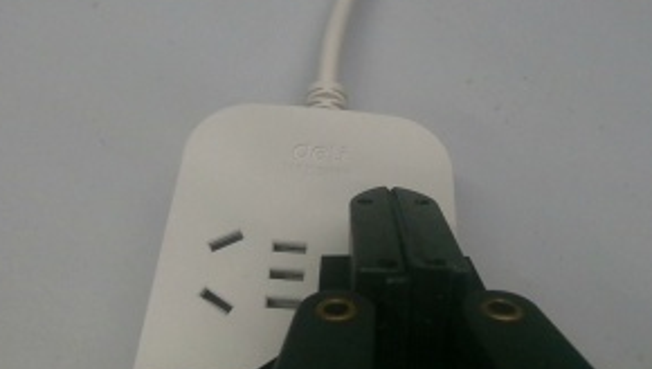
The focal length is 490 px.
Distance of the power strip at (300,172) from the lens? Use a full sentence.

Along the camera's viewing axis, the power strip at (300,172) is 12.6 cm out.

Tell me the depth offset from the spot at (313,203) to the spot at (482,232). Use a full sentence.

Relative to the spot at (313,203), the spot at (482,232) is further back by 3.3 cm.

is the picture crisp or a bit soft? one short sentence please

it's a bit soft and grainy, with dim lighting.

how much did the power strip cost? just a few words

can't tell from the photo

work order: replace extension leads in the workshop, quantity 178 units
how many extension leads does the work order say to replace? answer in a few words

178 units

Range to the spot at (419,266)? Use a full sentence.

The camera sees the spot at (419,266) at a depth of 7.3 cm.

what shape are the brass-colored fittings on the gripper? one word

round

